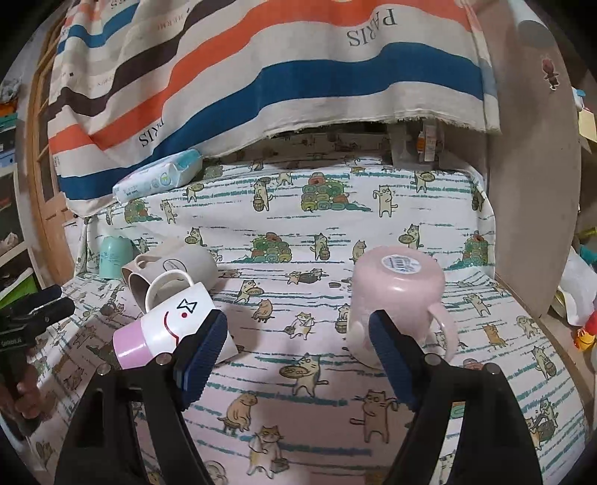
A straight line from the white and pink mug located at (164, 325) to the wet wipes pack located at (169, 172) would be 318 mm long.
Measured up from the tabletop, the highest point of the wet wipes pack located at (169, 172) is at 205 mm.
